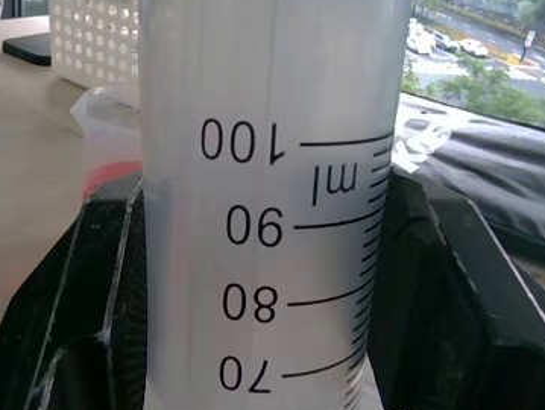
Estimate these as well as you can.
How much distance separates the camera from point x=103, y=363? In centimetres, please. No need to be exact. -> 6 cm
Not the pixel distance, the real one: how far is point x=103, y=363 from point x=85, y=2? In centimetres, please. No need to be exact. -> 46 cm
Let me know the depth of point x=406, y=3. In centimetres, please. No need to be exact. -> 8 cm
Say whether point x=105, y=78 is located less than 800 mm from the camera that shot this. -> Yes
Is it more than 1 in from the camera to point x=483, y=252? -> Yes
